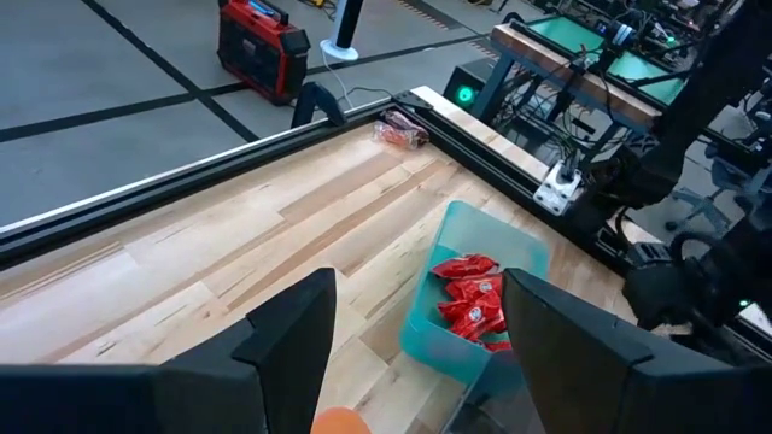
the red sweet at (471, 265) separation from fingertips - 36cm
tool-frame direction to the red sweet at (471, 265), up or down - down
